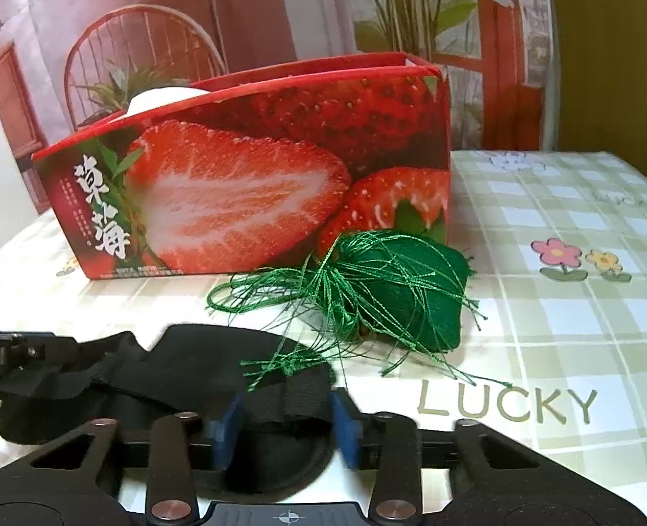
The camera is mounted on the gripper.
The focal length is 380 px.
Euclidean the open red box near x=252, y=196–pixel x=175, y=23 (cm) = 49.6
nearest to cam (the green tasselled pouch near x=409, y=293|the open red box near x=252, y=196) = green tasselled pouch
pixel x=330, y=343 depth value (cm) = 20.1
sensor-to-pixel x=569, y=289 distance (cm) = 21.2
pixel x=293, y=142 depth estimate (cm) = 21.4
